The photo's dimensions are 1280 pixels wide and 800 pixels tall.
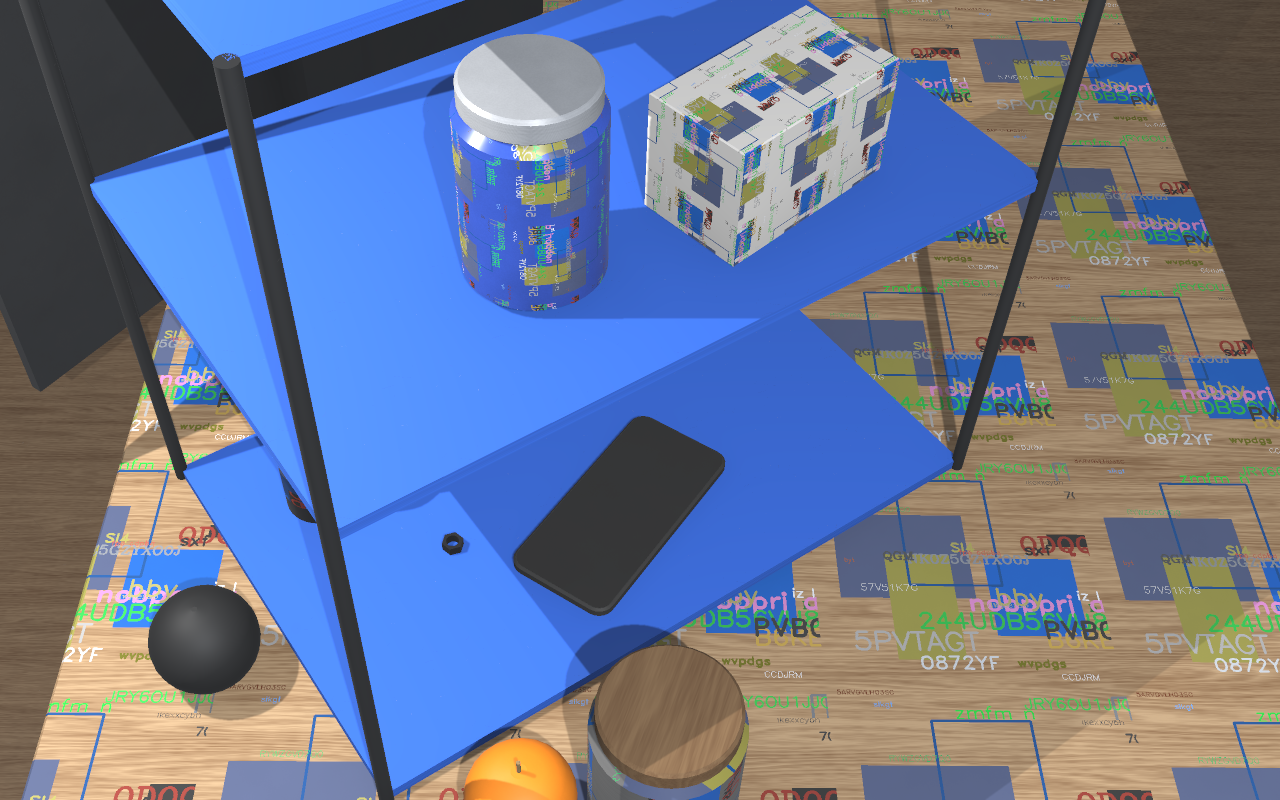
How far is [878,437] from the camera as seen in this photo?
41.71 inches

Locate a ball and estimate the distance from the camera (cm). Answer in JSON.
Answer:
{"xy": [204, 639], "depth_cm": 87.0}

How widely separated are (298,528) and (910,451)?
434 mm

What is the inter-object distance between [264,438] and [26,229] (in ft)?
0.922

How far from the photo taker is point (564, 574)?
37.86 inches

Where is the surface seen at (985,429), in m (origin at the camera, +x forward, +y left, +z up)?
(1.079, -0.255, -0.022)

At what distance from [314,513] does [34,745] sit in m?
1.232

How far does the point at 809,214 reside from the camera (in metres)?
0.825

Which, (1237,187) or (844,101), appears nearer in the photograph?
(844,101)

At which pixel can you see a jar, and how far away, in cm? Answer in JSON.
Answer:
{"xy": [532, 170], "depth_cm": 69.1}

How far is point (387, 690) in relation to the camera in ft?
2.985

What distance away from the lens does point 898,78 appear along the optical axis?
91.6cm

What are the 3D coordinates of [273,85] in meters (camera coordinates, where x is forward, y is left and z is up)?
(1.005, 0.252, 0.216)

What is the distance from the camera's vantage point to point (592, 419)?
3.487 ft

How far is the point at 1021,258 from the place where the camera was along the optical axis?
897mm

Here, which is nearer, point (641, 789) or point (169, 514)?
point (641, 789)

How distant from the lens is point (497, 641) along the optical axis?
3.070 ft

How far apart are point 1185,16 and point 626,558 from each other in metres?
2.237

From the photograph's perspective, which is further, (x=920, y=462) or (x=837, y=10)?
(x=837, y=10)
